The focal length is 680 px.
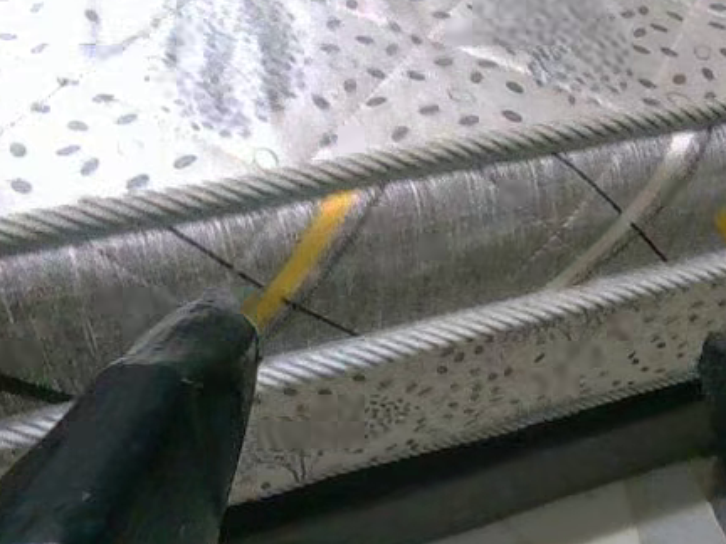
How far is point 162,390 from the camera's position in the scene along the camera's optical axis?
0.225 feet

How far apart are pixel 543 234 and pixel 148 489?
9.43 inches

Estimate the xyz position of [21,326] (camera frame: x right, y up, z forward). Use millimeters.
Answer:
(-113, -19, 237)

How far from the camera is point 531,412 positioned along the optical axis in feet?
1.298

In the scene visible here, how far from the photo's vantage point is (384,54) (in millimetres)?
301

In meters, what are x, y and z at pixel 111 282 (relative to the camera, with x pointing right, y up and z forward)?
(-0.084, -0.004, 0.239)

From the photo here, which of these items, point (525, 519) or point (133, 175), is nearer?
point (133, 175)

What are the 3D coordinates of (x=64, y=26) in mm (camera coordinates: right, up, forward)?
(-123, 102, 301)

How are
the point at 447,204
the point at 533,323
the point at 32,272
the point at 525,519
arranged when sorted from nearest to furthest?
the point at 32,272, the point at 447,204, the point at 533,323, the point at 525,519

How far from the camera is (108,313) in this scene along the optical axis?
0.797 feet

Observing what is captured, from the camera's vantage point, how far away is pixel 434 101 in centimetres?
28.4

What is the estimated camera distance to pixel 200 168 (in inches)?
10.07

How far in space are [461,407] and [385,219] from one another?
13.9 cm

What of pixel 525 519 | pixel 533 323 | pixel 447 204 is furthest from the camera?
pixel 525 519

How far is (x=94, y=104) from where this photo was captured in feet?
0.893

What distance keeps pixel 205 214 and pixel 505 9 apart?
0.591 ft

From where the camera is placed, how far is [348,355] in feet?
0.929

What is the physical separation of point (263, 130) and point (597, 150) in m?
0.134

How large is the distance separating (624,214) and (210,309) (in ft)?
0.765

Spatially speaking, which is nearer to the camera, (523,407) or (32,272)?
(32,272)

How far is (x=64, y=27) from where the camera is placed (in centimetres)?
30.0

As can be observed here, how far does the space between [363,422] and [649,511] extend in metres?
0.426

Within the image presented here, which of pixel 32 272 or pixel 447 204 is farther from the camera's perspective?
pixel 447 204
